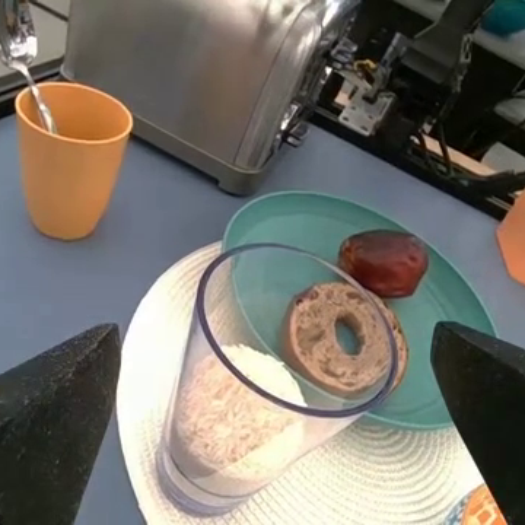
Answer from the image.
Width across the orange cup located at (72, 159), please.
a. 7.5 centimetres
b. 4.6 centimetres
a.
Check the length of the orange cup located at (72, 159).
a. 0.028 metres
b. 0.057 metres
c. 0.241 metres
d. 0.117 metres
d.
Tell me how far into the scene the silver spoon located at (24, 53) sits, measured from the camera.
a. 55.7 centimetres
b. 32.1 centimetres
b.
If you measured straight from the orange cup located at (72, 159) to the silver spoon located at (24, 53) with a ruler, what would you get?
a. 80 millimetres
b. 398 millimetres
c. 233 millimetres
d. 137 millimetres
a.
